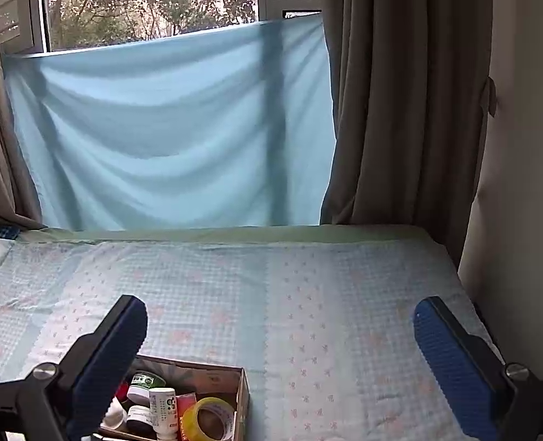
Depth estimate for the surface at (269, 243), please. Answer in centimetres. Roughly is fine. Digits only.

99

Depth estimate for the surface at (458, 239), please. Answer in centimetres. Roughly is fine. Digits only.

100

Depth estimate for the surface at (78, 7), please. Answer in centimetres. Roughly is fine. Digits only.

90

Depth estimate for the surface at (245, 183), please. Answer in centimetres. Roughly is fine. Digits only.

123

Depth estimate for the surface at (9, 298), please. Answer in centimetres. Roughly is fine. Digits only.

80

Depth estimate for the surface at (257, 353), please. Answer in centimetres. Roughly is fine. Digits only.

68

